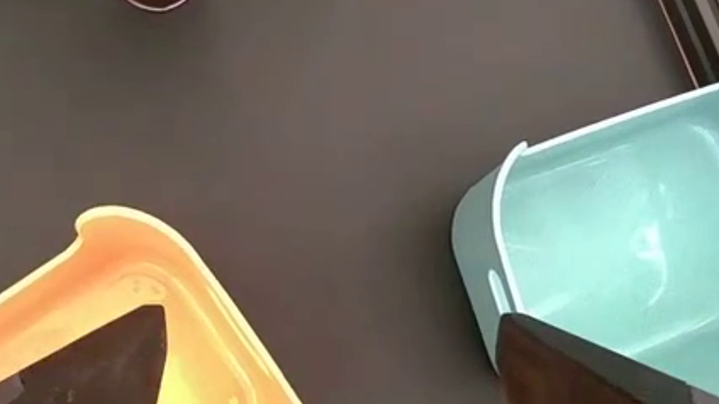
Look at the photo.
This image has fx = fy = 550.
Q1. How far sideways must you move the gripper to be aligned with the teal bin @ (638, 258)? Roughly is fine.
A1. Right: 19 cm

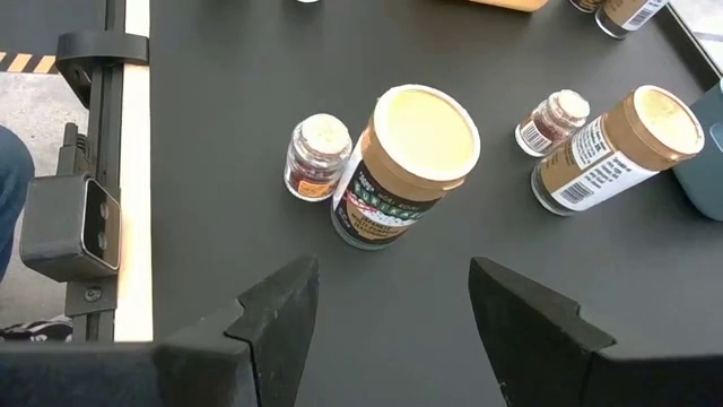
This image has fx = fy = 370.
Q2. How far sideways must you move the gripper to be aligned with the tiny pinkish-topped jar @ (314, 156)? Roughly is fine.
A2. Left: 4 cm

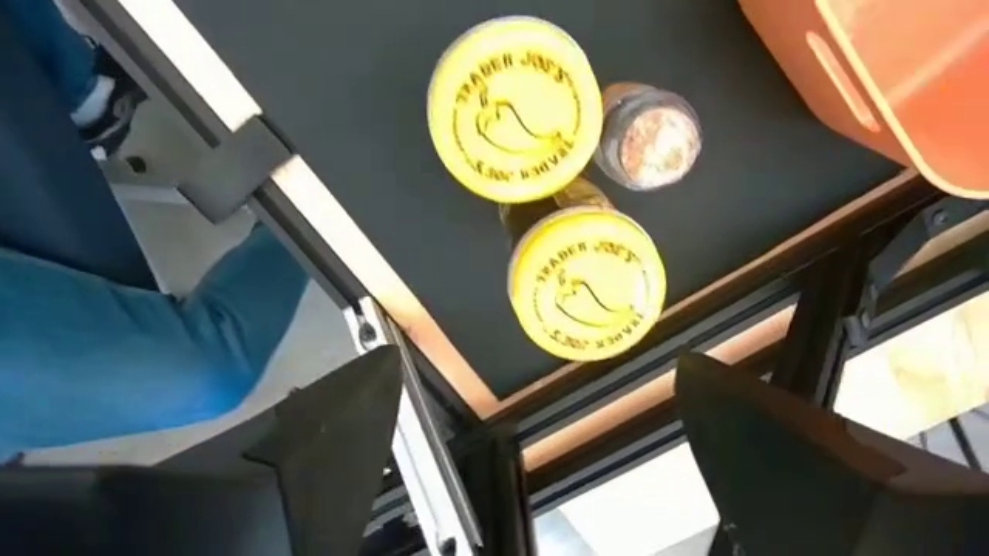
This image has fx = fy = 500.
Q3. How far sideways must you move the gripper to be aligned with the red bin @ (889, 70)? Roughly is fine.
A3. Right: 17 cm

